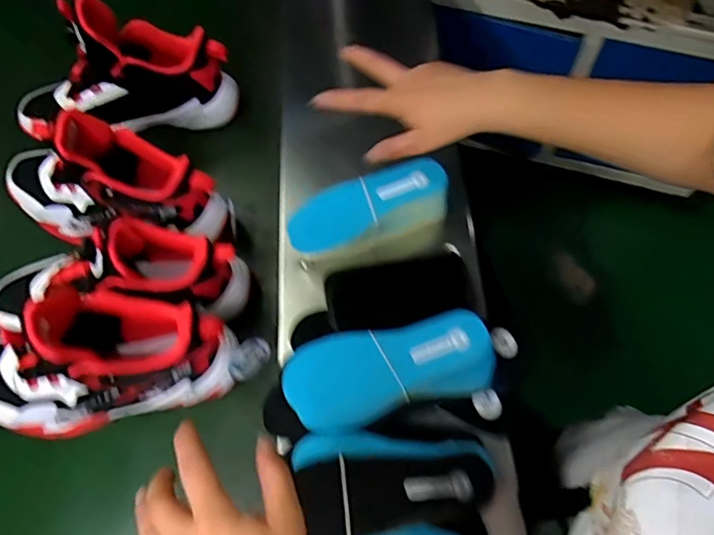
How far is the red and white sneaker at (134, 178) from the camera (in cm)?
59.2
